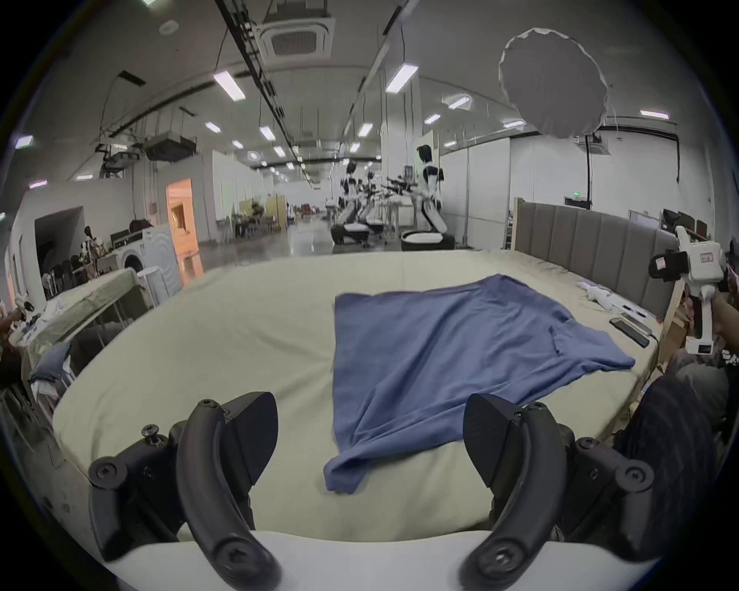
Point (517,237) and point (233,362) differ in depth, and the closer of them is point (233,362).
The depth at point (520,311) is 48.4 cm.
The z-distance from the camera to point (403,250) is 295.4 cm.
